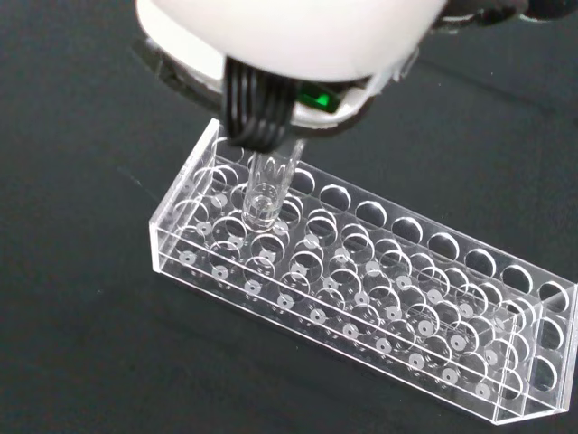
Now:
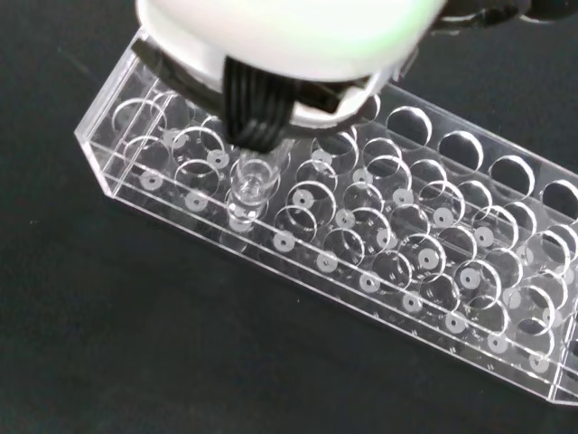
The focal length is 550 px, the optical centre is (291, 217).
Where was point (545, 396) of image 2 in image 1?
[490, 418]
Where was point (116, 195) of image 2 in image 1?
[161, 270]
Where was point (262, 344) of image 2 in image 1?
[271, 381]
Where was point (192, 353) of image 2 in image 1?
[218, 387]
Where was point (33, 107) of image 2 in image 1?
[100, 207]
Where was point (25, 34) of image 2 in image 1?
[94, 156]
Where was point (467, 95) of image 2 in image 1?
[416, 193]
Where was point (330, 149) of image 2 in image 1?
[317, 233]
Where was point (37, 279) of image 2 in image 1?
[102, 333]
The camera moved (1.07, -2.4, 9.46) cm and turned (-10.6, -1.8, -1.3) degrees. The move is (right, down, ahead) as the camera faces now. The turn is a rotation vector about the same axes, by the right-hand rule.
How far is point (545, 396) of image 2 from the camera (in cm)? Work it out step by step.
Match in image 1: (490, 418)
Lens distortion: small
Without the rotation = (490, 418) rotated by (10.6, 1.8, 1.3) degrees = (496, 315)
Shift in y = 315 - 396 = -81 px
Pixels from centre = 315 - 217 = 98 px
Depth = (focal length * move down - pixels from centre * move ahead) / shift = (550 * (-2.4) - 98 * 9.46) / (-81) = (-1320 - 927.08) / (-81) = -2247.08 / (-81) = 27.7 cm
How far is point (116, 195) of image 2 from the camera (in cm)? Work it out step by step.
Match in image 1: (161, 270)
Lens distortion: small
Without the rotation = (161, 270) rotated by (10.6, 1.8, 1.3) degrees = (179, 165)
Shift in x = 179 - 116 = 63 px
Pixels from centre = 179 - 291 = -112 px
Depth = (focal length * move right - pixels from centre * move ahead) / shift = (550 * 1.07 - (-112) * 9.46) / 63 = (588.5 - (-1059.52)) / 63 = 1648.02 / 63 = 26.2 cm
